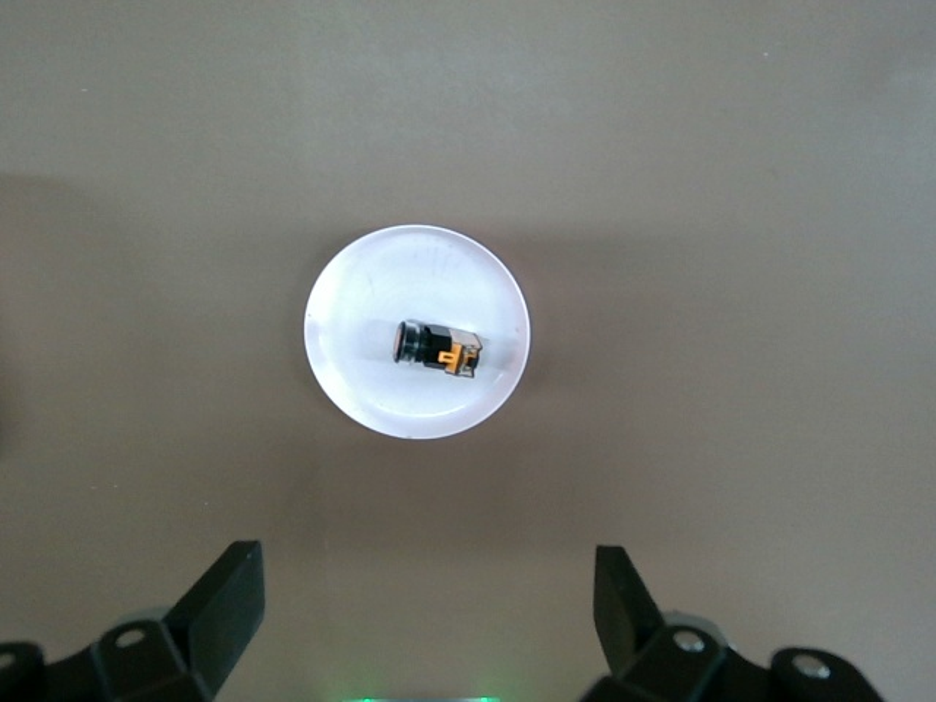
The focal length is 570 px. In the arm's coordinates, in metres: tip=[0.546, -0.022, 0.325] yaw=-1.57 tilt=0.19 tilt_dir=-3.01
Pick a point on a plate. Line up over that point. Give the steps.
Plate: pixel (427, 274)
Going straight down, the gripper lands at: (444, 306)
Offset right in the picture ~ -0.013 m
Offset up in the picture ~ 0.028 m
Picture right, in the arm's axes = (cos(yaw), sin(yaw)) = (cos(-1.57), sin(-1.57)) = (0.001, -1.000)
Picture up, in the arm's axes = (-sin(yaw), cos(yaw)) = (1.000, 0.001)
Move = offset right * picture right + offset up * picture up = -0.013 * (0.001, -1.000) + 0.028 * (1.000, 0.001) = (0.028, 0.013) m
New position = tip + move = (0.546, -0.022) + (0.028, 0.013) = (0.574, -0.009) m
Distance to move = sqrt(0.028**2 + 0.013**2) = 0.031 m
Already lined up (within 0.02 m)? 0.031 >= 0.02, so no
